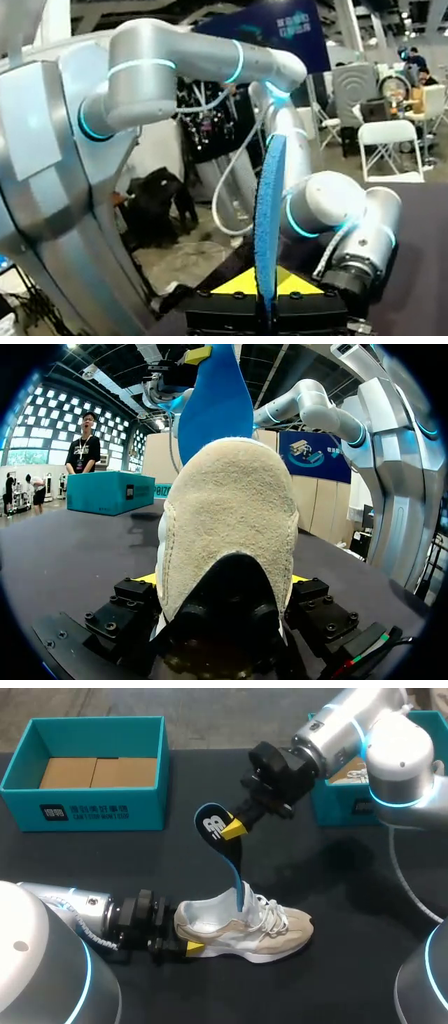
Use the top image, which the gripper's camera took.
In this photo, of the point at (322, 32) and the point at (153, 206), the one closer to the camera is the point at (322, 32).
In this image, the depth of the point at (234, 189) is roughly 190cm.
Taking depth into account, the point at (96, 125) and the point at (305, 214) are 47cm apart.
From the viewpoint of this photo, the point at (389, 208) is 37cm away.
From where the picture was taken, the point at (393, 42) is about 471cm away.
The point at (96, 125) appears at a camera distance of 49cm.
The camera depth at the point at (305, 214) is 40cm.
